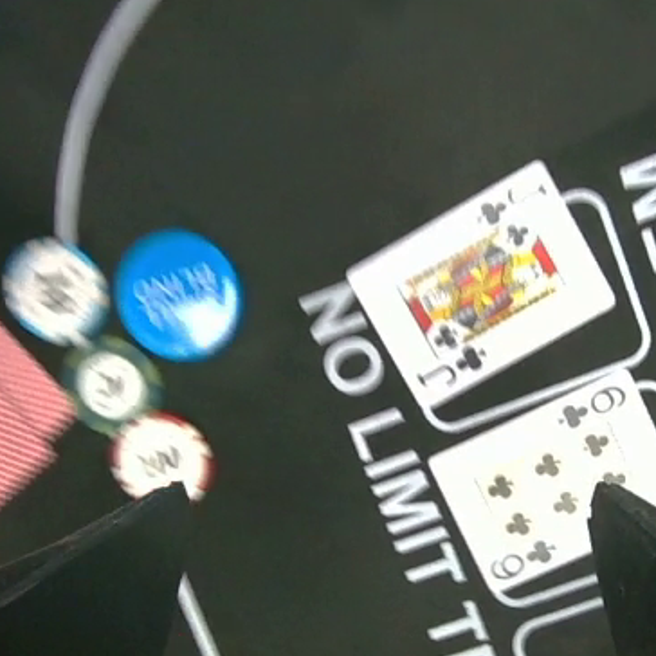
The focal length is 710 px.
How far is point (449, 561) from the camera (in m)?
0.29
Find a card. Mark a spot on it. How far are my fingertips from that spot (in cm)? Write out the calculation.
Where the fingertips would meet: at (387, 503), depth ~ 14.9 cm
Card: at (500, 278), depth ~ 27.8 cm
Forward = object depth - fingertip depth = 27.8 - 14.9 = 12.9 cm
Right of the fingertips ~ 3.9 cm
Down from the fingertips ~ -7.1 cm
Total distance = sqrt(forward**2 + right**2 + down**2) = sqrt(12.9**2 + 3.9**2 + (-7.1)**2) = 15.2 cm
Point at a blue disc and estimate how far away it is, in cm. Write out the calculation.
Position in the image: (175, 287)
Edge pixels: (130, 247), (226, 343)
Span in the image = sqrt((226 - 130)**2 + (343 - 247)**2) = 136 px
True span ~ 5.6 cm
Distance = focal length * true span / span in the image = 710 * 5.6 / 136 = 29.2 cm
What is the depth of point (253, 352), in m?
0.29
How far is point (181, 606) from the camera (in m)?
0.30
